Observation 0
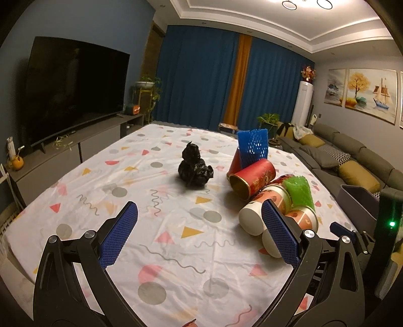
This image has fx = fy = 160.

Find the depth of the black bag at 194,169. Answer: 0.31 m
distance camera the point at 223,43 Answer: 2.63 m
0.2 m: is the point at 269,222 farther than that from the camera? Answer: no
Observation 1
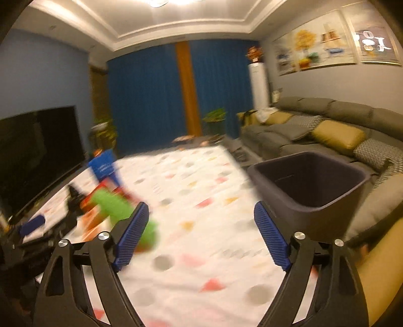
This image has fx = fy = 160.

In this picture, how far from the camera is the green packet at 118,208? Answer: 0.22 m
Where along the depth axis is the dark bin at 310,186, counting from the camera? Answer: 0.39 m
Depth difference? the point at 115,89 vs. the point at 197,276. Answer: 2.71 m
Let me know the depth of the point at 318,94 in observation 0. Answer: 2.47 m
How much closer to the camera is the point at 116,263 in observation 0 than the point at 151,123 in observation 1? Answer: 3.11 m
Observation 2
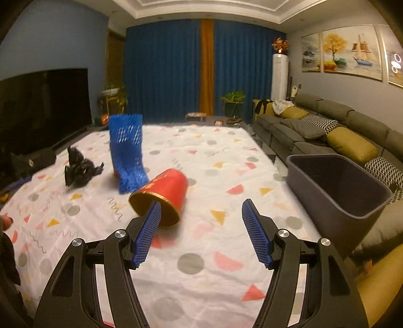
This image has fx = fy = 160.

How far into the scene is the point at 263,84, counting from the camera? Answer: 2.95 m
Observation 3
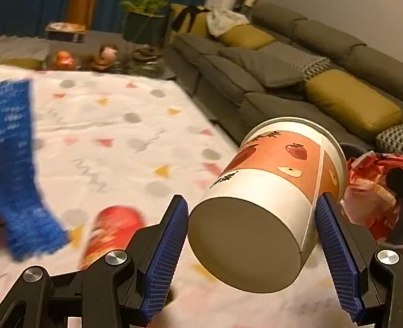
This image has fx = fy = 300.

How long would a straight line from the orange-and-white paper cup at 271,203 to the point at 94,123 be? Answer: 0.42 m
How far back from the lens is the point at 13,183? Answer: 0.24 m
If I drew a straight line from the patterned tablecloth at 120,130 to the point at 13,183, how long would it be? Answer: 0.25 m
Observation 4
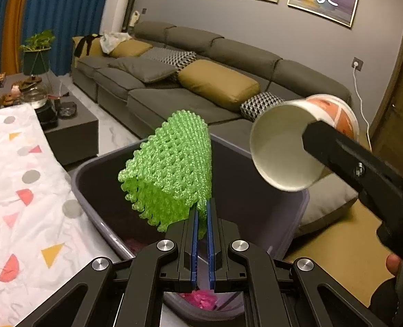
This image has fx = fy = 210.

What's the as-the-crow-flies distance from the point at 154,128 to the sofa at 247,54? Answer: 1.03 m
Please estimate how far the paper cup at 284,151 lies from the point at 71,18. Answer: 3.42 m
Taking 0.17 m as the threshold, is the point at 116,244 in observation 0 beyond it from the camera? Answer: no
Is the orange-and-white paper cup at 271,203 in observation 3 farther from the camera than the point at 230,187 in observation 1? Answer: no
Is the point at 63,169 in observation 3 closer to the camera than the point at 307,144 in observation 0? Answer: yes
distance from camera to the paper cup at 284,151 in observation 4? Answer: 0.12 m
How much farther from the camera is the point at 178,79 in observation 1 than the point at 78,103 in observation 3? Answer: 2.50 m
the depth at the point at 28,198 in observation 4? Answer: 0.21 m
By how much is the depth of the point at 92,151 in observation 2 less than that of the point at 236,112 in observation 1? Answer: 2.88 m
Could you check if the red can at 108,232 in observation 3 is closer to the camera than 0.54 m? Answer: yes
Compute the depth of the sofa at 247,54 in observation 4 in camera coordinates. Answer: 1.58 m
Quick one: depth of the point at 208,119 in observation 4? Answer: 1.28 m
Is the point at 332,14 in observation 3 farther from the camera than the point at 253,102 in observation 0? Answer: no
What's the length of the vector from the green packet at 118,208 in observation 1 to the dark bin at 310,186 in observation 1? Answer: 0.50 m
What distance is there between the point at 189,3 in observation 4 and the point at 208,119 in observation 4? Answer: 1.75 m
